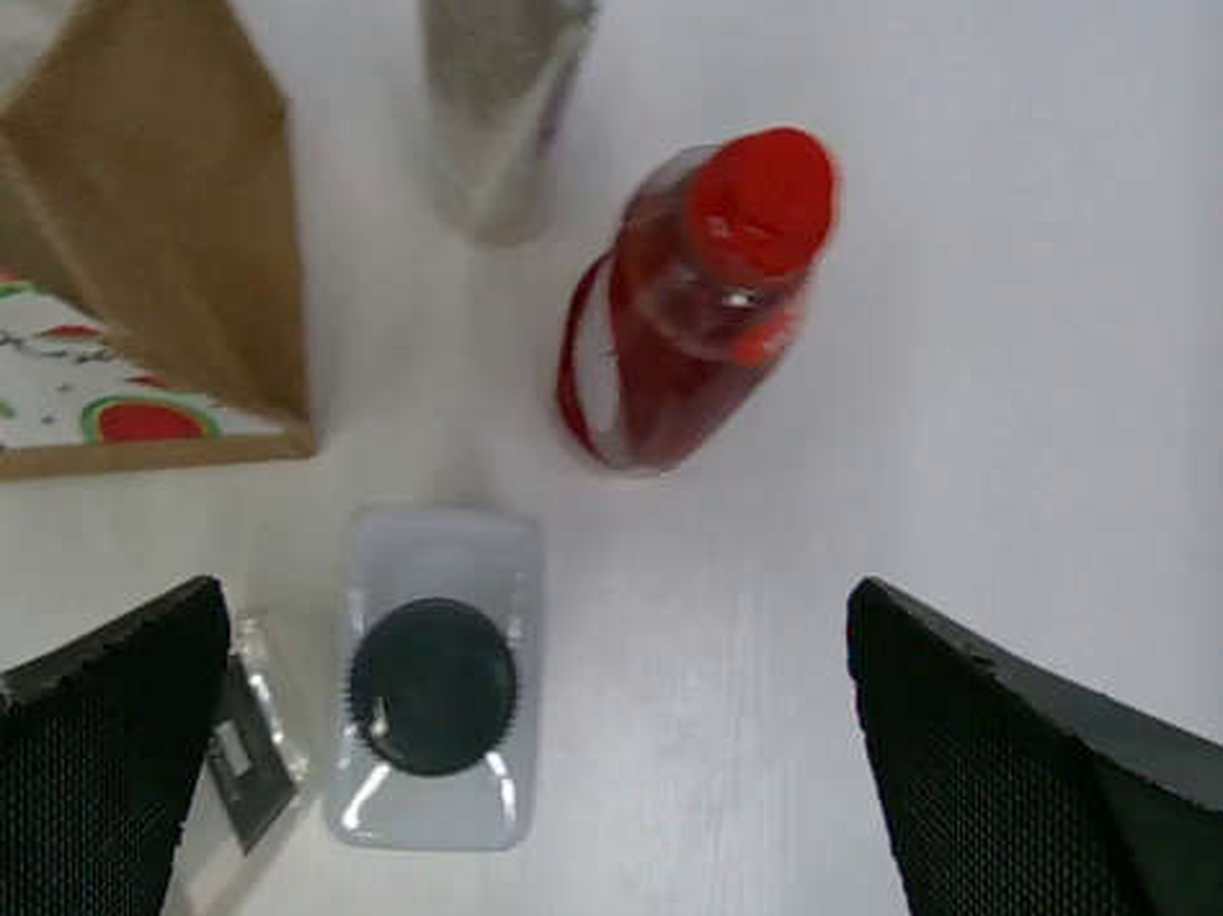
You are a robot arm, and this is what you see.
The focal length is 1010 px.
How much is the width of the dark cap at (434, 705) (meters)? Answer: 0.033 m.
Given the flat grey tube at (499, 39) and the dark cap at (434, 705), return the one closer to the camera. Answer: The dark cap.
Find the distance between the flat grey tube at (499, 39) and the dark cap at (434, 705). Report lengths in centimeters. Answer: 15.8 cm.
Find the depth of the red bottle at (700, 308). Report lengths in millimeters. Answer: 222 mm.
